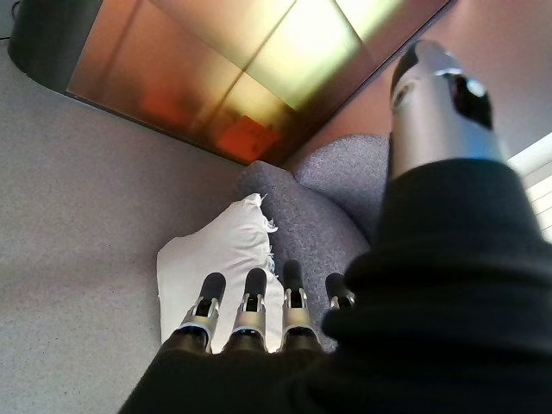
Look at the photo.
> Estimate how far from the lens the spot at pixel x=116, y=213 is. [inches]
32.1 inches.
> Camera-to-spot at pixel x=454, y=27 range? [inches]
44.1 inches.
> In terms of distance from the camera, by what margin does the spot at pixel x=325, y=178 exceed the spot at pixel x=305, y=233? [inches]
9.4 inches.
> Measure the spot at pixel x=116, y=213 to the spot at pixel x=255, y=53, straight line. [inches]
32.9 inches.
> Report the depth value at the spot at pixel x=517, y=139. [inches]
38.9 inches.
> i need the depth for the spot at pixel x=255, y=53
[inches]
43.6 inches.
